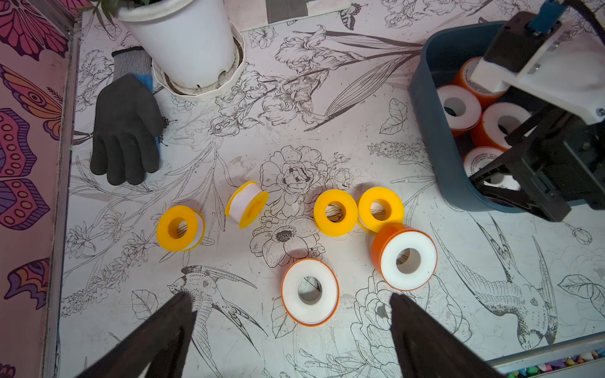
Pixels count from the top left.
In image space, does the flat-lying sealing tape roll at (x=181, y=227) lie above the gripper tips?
Yes.

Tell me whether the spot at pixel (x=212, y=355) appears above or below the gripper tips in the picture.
Below.

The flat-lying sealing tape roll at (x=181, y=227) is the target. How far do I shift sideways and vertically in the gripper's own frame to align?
16.4 cm to the left, 10.6 cm down.

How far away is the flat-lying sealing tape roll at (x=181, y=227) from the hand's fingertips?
27.4 cm.

